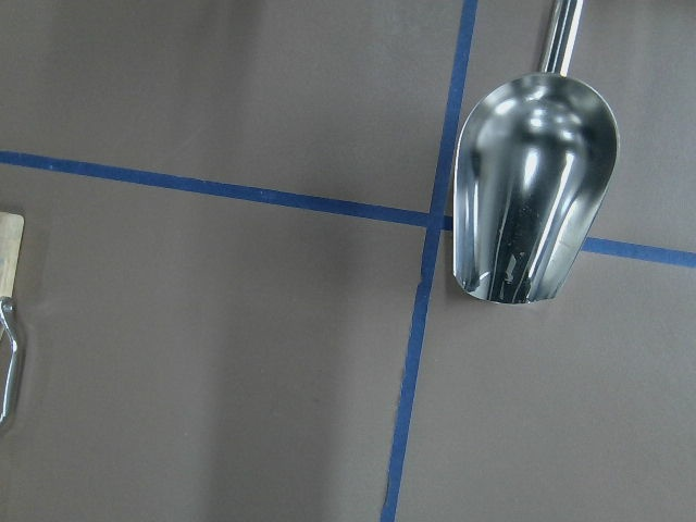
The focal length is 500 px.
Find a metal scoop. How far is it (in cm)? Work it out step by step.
Pixel: (533, 195)
Opposite edges: (456, 149), (615, 154)
Size in the image = sqrt((615 - 456)^2 + (154 - 149)^2) = 159 px
True size: about 9.6 cm
Distance = focal length * true size / size in the image = 500 * 9.6 / 159 = 30.2 cm
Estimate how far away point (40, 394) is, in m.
0.37
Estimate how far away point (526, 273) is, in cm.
32.9
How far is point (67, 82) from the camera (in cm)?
37.8
